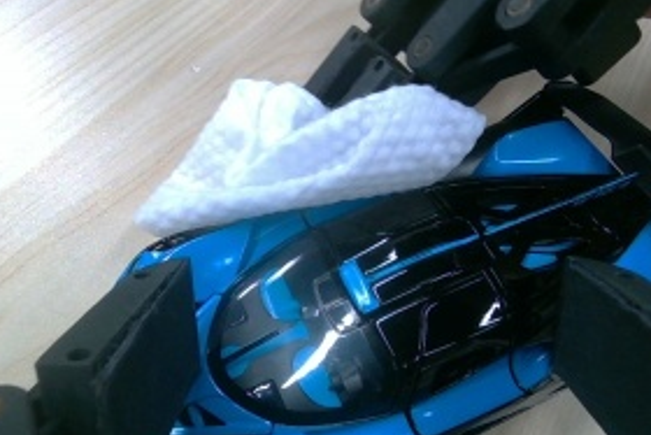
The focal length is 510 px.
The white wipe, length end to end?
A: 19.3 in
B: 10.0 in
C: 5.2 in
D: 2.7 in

D

